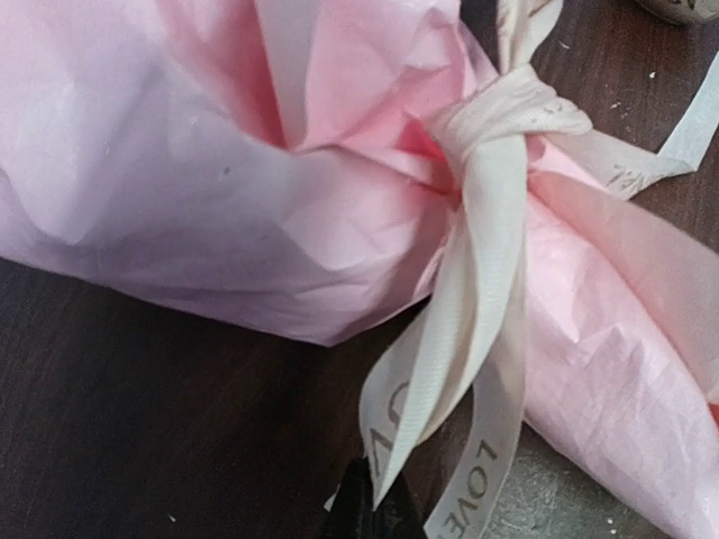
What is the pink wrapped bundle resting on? A dark wood-grained surface
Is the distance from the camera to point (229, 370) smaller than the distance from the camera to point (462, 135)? no
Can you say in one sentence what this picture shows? A pink paper-wrapped bundle tied with a cream ribbon lies on a dark wood-grained surface.
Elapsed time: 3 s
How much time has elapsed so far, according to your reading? 3 s
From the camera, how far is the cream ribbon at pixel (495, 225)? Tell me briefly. The camera is 7.4cm from the cream ribbon at pixel (495, 225).
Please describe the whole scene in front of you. A bundle wrapped in crinkled pink paper stretches across the view, gathered in the middle by a knotted cream ribbon with lettering on it. It lies on a dark brown, wood-grained surface with small pale specks scattered about. Dark gripper tips show at the bottom edge, and part of another object is visible in the top right corner.
